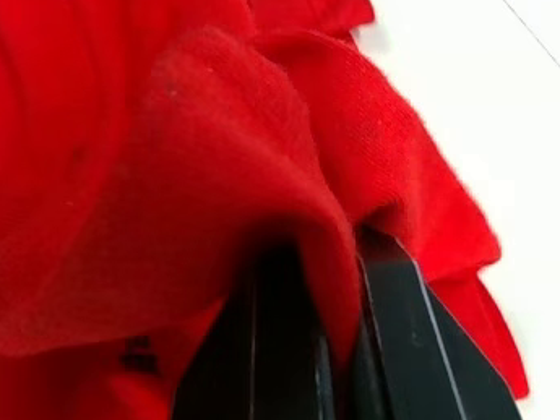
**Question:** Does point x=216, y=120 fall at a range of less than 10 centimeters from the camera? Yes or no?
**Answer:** Yes.

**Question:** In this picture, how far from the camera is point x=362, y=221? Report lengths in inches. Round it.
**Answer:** ~3 inches.

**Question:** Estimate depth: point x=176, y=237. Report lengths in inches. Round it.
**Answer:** ~3 inches.

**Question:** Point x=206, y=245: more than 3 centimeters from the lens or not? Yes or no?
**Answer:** Yes.

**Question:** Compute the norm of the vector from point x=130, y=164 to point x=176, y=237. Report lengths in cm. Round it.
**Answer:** ~1 centimeter.

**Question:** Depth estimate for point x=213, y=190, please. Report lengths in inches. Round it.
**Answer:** ~3 inches.

